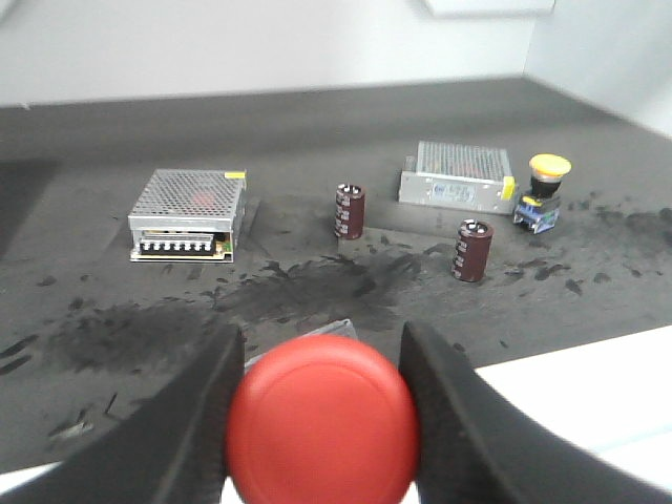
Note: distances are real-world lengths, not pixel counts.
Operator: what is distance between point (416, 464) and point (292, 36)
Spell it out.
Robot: Ninety-three centimetres
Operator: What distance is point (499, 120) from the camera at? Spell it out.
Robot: Eighty-eight centimetres
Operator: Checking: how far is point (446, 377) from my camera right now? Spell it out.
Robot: Nine centimetres
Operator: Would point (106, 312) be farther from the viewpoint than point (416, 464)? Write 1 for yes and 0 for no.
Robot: 1
